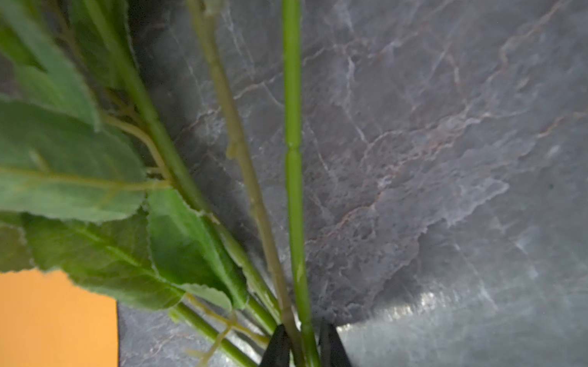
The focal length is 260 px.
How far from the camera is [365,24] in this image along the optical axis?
77 mm

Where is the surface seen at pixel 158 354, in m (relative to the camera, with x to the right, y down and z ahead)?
(-0.064, 0.076, 0.123)

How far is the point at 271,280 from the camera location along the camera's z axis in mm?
101

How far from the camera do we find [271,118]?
8.8 centimetres

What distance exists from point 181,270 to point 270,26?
0.081 m

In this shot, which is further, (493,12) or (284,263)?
(284,263)

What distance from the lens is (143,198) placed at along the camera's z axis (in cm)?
8.2

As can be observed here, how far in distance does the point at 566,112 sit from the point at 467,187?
3.1 cm

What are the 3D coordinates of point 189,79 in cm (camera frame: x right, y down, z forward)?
(-3.6, -3.4, 9.2)

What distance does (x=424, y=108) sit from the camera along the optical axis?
7.8 cm

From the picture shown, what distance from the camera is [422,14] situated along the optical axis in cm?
7.3

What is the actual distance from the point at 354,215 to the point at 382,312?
0.037m

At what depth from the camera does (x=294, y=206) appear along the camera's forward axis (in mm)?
90

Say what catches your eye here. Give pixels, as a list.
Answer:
- bouquet (292,129)

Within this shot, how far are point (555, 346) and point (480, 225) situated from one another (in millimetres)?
49

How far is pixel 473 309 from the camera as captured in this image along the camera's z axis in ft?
0.283

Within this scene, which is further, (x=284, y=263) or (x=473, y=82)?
(x=284, y=263)
